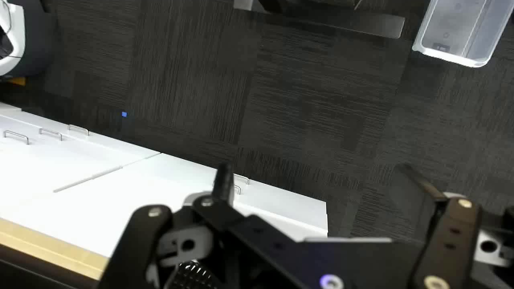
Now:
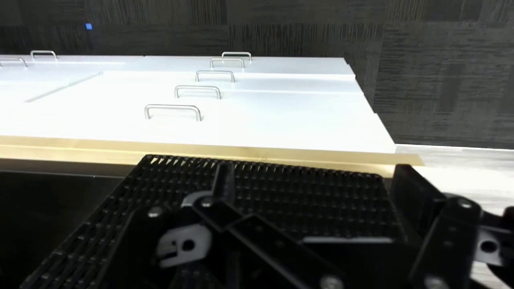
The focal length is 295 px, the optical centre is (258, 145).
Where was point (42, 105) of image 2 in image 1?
[66, 198]
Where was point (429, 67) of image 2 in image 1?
[398, 227]
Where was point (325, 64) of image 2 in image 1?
[308, 207]
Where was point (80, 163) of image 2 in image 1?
[83, 277]
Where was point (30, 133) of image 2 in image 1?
[52, 233]
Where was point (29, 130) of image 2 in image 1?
[51, 229]
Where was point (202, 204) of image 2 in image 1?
on the gripper
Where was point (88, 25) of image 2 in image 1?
[124, 113]
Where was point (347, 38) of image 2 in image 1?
[333, 184]
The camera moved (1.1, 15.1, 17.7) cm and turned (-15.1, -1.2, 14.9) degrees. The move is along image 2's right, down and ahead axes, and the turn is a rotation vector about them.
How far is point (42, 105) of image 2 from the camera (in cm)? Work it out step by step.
In image 1: (66, 198)
Lens distortion: small
With the camera's turn undone = (66, 198) rotated by (15.1, 1.2, -14.9) degrees = (90, 165)
Shift in y = 165 - 105 = 60 px
Pixels from centre = 165 - 145 = 20 px
Depth = (focal length * move down - pixels from centre * move ahead) / shift = (295 * 15.1 - 20 * 17.7) / 60 = (4454.5 - 354) / 60 = 4100.5 / 60 = 68.3 cm
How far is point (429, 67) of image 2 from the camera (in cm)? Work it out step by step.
In image 1: (398, 227)
Lens distortion: small
With the camera's turn undone = (398, 227) rotated by (15.1, 1.2, -14.9) degrees = (409, 110)
Shift in y = 110 - 67 = 43 px
Pixels from centre = 110 - 145 = -35 px
Depth = (focal length * move down - pixels from centre * move ahead) / shift = (295 * 15.1 - (-35) * 17.7) / 43 = (4454.5 - (-619.5)) / 43 = 5074 / 43 = 118.0 cm
